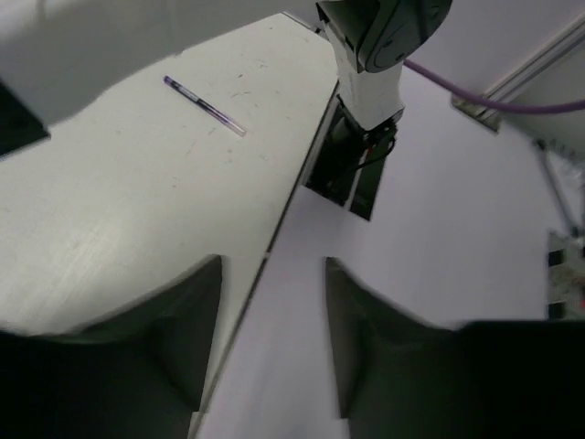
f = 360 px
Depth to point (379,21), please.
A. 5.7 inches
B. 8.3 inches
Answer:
B. 8.3 inches
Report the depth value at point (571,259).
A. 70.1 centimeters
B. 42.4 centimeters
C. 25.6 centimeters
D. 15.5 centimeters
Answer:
A. 70.1 centimeters
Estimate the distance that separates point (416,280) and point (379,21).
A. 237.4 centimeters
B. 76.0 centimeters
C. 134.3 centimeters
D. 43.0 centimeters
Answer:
D. 43.0 centimeters
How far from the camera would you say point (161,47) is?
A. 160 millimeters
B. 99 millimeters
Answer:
A. 160 millimeters
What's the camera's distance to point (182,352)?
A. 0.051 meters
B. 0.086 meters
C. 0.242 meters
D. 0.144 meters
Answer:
B. 0.086 meters
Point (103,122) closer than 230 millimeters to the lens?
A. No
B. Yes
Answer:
A. No
